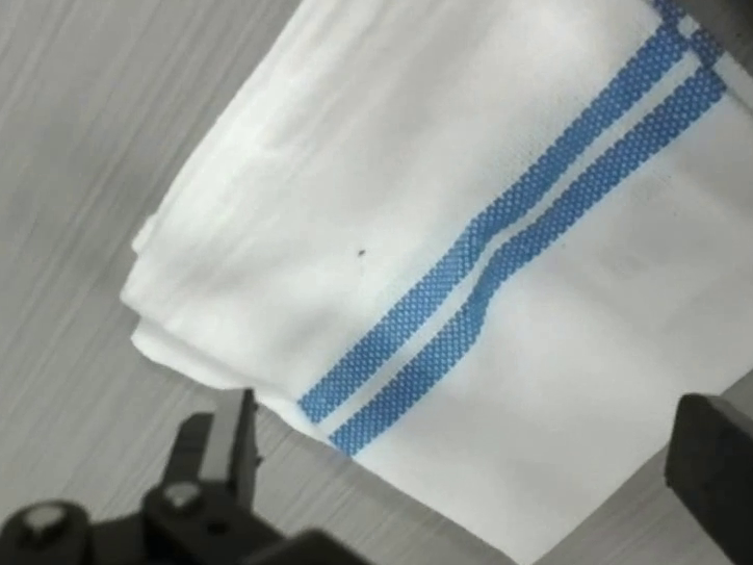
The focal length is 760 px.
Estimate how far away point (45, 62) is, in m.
0.20
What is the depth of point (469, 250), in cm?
21.1
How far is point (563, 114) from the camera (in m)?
0.19
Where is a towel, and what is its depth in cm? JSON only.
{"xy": [503, 225], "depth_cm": 20.7}
